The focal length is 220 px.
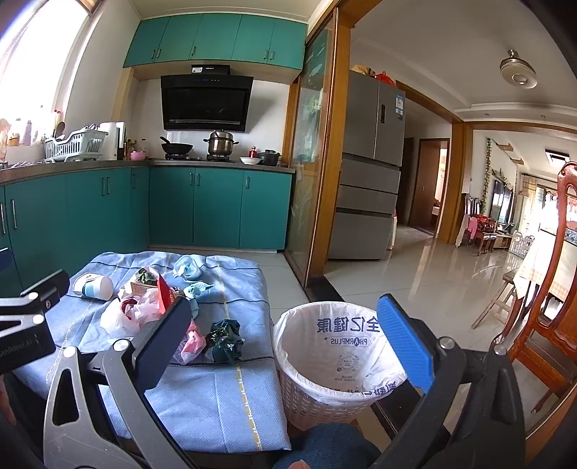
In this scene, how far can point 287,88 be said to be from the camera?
2.148m

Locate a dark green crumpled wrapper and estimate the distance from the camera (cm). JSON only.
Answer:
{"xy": [225, 339], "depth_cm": 27.5}

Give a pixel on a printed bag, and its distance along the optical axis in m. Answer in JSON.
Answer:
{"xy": [335, 346], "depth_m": 0.502}

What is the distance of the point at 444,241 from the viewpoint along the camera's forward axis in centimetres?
344.7

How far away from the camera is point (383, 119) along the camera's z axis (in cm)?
175.6

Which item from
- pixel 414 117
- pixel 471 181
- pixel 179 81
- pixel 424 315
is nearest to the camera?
pixel 424 315

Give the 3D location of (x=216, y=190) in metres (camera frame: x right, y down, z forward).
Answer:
(-0.590, -0.369, 1.809)

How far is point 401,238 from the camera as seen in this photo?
327.0 centimetres

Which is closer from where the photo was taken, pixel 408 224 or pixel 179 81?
pixel 179 81

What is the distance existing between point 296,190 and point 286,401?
5.531ft

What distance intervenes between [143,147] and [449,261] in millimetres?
4046

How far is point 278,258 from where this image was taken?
201.1 centimetres

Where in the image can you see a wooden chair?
[545, 291]

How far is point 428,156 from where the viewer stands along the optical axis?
4053 mm

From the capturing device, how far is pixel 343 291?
61.36 inches

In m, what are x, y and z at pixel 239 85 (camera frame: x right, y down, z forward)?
(-0.431, -1.385, 1.705)

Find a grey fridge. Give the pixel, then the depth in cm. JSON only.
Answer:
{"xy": [371, 169], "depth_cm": 188.0}

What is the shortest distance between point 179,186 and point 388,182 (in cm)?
191.8

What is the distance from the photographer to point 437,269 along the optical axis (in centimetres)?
212.4

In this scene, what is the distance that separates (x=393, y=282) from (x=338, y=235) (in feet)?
2.174

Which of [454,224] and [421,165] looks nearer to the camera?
[454,224]
